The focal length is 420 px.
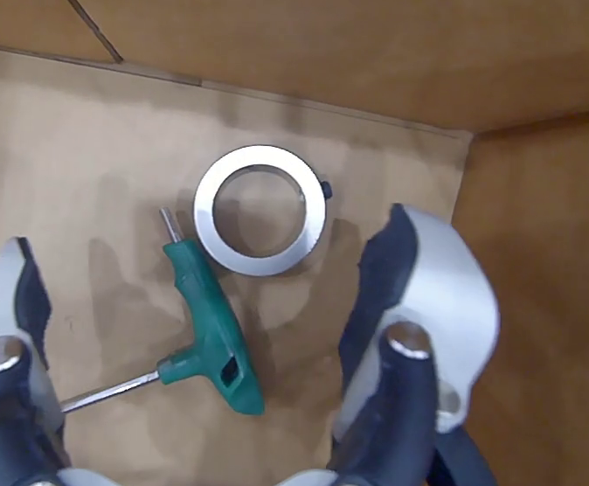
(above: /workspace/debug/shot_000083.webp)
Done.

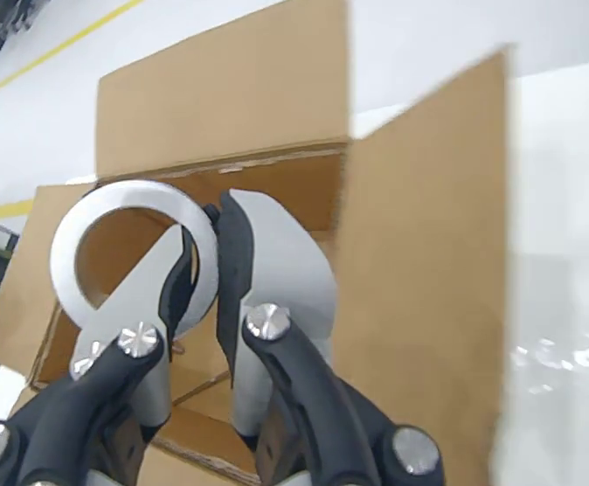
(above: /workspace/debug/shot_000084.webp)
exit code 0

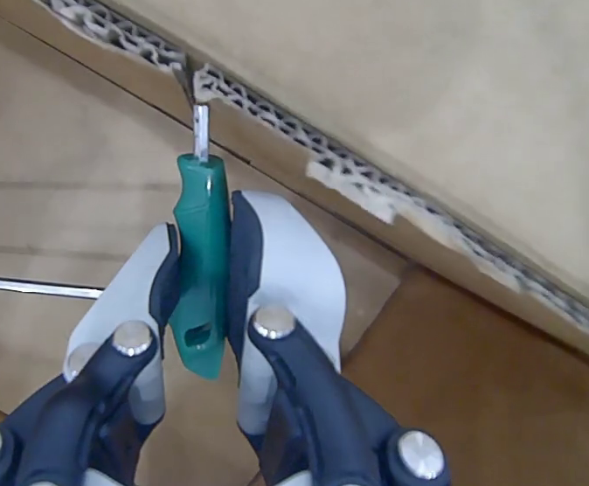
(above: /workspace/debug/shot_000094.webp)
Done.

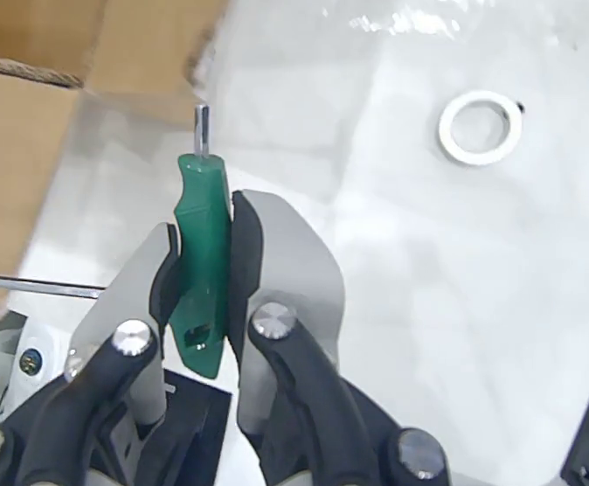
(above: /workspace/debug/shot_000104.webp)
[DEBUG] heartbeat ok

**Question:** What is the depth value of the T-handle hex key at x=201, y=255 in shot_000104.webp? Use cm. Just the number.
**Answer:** 11.7

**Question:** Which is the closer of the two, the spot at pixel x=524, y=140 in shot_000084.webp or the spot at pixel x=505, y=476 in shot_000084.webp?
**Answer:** spot at pixel x=505, y=476 in shot_000084.webp

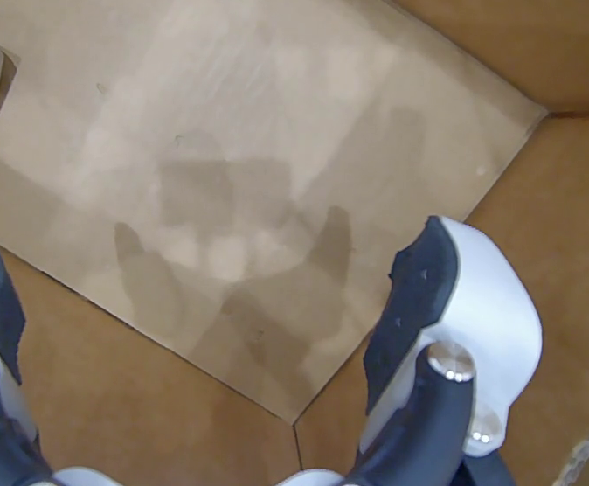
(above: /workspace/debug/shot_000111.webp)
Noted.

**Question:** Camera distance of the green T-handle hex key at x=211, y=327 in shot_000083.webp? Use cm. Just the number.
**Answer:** 16.4

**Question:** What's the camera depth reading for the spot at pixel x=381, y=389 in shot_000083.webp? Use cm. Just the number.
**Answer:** 8.1

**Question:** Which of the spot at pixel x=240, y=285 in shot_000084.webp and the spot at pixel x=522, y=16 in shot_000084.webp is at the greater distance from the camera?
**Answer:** spot at pixel x=522, y=16 in shot_000084.webp

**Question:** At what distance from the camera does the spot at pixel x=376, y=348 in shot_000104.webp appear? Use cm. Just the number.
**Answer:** 34.2

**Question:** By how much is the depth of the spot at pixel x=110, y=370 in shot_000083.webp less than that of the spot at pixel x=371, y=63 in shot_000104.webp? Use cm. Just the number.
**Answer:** 14.3

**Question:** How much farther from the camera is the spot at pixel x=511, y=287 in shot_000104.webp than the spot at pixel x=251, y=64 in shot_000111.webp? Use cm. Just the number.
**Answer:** 11.0

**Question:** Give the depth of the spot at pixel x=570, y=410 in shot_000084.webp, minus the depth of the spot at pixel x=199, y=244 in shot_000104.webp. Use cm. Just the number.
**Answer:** 21.4

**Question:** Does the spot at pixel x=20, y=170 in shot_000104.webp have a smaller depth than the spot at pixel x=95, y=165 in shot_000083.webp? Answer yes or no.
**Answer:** no

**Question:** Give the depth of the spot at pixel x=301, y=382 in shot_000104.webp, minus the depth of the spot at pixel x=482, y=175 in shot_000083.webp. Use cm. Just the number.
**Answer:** -10.2

